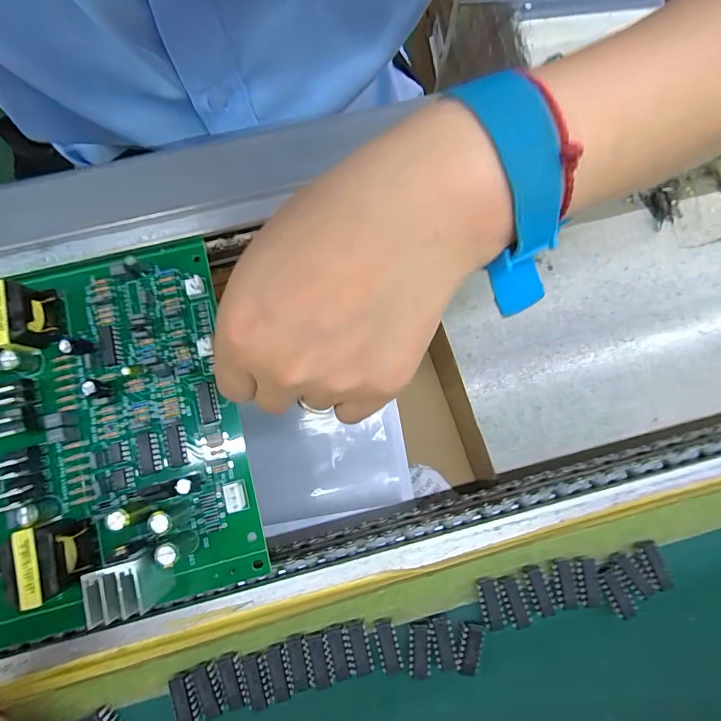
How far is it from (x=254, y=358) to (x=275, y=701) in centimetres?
13.3

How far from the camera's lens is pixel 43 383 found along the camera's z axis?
19.3cm

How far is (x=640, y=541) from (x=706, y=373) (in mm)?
207

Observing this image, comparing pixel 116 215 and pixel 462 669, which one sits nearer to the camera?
pixel 462 669

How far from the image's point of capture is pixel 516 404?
0.988 feet

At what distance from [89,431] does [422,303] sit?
0.542ft

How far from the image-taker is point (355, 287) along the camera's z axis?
128 mm

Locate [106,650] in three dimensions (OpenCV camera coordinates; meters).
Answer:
(-0.105, 0.120, 0.170)

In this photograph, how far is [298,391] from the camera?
15.1 cm

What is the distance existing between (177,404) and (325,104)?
186 mm

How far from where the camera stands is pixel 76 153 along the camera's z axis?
0.342 m

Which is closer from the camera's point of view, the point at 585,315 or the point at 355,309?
the point at 355,309

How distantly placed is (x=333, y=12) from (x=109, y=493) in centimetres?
24.9

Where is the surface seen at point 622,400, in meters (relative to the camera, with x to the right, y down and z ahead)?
(0.195, 0.030, 0.304)

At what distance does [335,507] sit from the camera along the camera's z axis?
28.2cm

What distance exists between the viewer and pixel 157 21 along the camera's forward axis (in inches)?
6.68

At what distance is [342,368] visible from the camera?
139 millimetres

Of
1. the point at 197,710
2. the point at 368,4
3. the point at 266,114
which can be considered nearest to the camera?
the point at 197,710

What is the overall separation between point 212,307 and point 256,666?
155 mm

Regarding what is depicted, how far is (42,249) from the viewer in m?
0.199

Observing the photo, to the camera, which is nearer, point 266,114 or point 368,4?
point 368,4

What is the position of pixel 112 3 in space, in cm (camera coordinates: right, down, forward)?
(-9.7, -14.0, 16.1)

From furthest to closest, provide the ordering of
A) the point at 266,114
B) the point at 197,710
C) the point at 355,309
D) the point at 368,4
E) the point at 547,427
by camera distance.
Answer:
the point at 547,427, the point at 266,114, the point at 368,4, the point at 197,710, the point at 355,309
